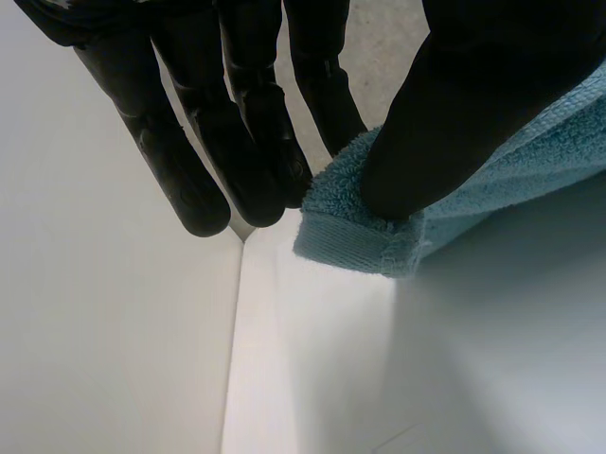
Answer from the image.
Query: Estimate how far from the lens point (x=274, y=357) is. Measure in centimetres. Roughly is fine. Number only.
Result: 34
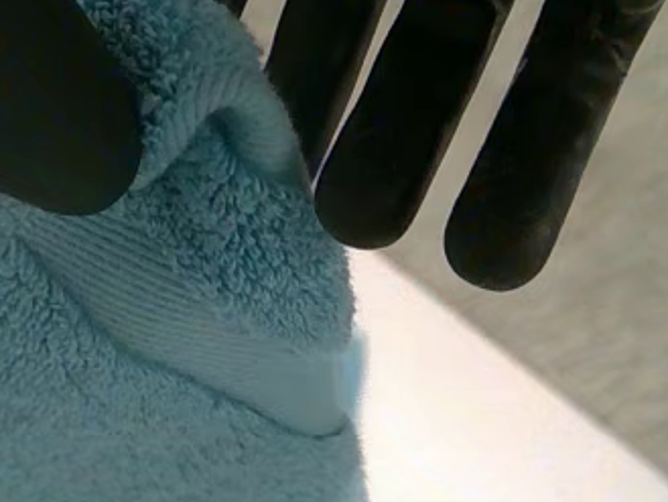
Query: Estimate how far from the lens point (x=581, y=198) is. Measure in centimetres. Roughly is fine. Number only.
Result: 64
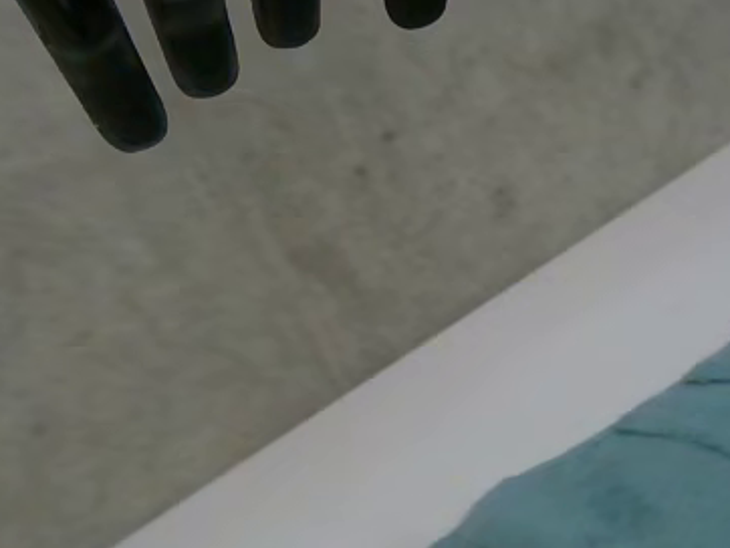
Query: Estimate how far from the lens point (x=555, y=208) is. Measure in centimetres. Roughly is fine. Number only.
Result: 74
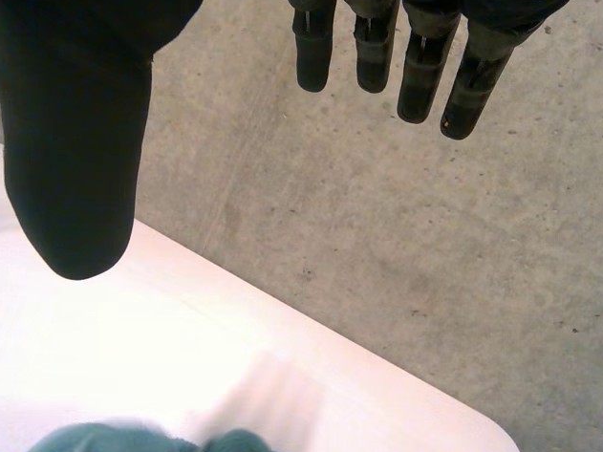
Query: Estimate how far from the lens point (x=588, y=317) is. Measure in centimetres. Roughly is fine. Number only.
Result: 61
